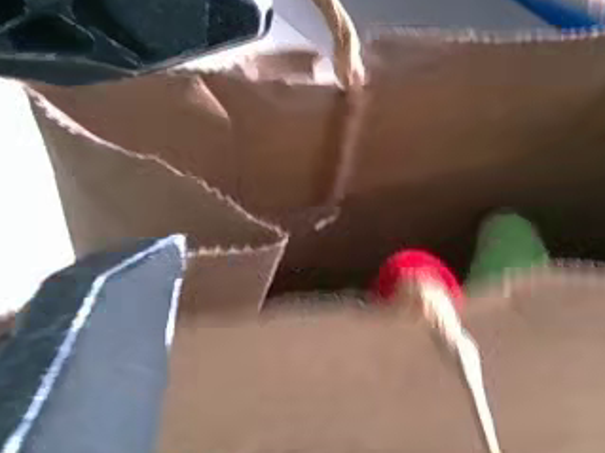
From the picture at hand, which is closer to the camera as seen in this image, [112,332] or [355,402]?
[112,332]

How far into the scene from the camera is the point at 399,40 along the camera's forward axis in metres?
0.172

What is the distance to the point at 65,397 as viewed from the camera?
68mm

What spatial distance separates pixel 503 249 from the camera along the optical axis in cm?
21.7

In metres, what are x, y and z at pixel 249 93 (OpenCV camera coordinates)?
(-0.012, -0.031, 0.173)

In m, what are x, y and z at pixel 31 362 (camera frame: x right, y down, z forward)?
(-0.023, 0.012, 0.068)

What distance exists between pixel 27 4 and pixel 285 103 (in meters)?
0.085

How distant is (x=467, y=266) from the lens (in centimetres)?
24.3

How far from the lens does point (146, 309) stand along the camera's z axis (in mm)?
89

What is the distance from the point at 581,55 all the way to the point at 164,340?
0.139m

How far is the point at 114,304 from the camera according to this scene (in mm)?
80

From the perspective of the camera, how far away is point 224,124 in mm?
179

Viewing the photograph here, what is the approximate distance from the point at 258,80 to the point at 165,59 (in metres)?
0.065

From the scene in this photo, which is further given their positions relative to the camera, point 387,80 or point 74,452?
point 387,80

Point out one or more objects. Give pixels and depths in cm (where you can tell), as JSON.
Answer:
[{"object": "paper bag", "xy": [531, 141]}, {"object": "red chili-shaped toy", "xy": [414, 273]}, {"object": "green toy", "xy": [507, 247], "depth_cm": 21.7}]

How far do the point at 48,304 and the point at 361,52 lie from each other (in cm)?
11.2

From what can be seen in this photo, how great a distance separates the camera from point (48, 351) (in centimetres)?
6.9
